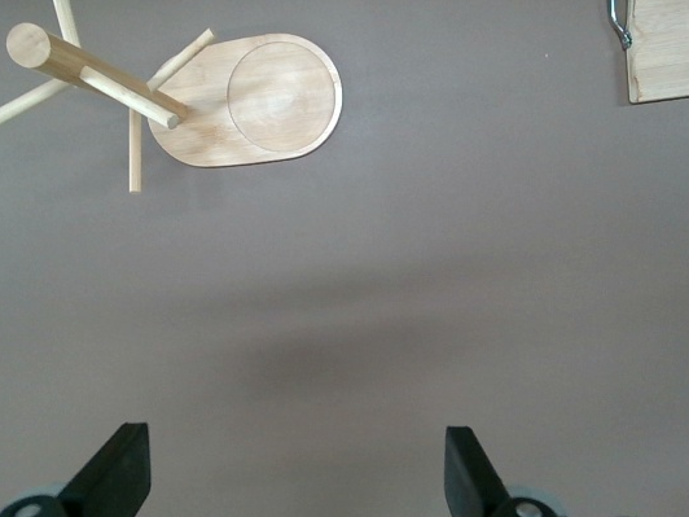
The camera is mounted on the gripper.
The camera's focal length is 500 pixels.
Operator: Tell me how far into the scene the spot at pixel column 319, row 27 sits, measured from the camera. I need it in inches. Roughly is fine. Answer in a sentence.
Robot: The camera is 22 in from the spot at pixel column 319, row 27.
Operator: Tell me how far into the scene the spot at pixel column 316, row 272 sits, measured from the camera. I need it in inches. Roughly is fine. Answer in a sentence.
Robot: The camera is 23 in from the spot at pixel column 316, row 272.
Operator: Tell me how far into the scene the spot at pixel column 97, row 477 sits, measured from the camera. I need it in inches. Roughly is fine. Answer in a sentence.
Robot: The camera is 5 in from the spot at pixel column 97, row 477.
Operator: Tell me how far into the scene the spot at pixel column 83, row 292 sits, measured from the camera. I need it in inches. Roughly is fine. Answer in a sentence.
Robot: The camera is 23 in from the spot at pixel column 83, row 292.
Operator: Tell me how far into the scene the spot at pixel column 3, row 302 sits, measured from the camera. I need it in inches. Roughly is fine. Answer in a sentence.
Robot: The camera is 23 in from the spot at pixel column 3, row 302.
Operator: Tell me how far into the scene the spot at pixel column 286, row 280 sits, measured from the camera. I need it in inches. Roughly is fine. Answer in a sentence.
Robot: The camera is 23 in from the spot at pixel column 286, row 280.
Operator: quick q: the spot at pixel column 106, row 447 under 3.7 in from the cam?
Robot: no
